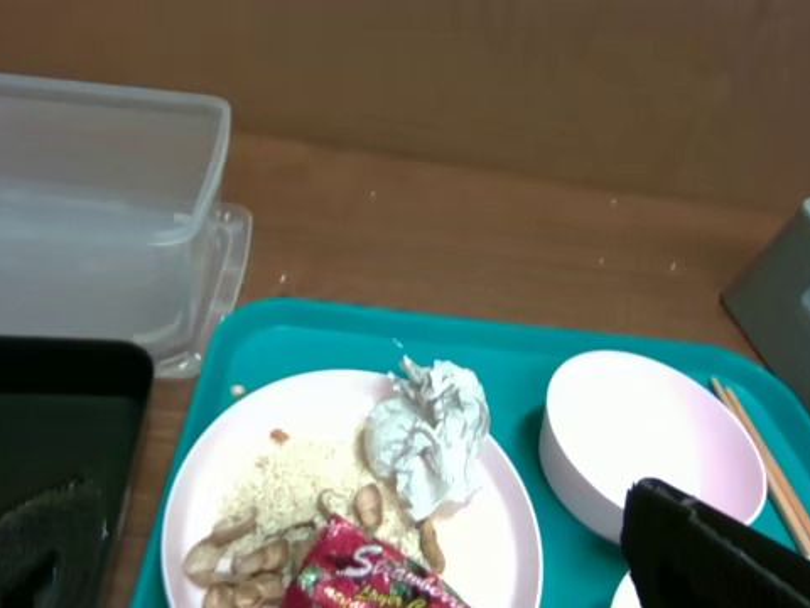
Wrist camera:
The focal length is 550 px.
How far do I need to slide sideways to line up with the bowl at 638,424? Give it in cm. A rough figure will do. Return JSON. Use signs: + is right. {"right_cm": 18}
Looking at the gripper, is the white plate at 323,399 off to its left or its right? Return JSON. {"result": "left"}
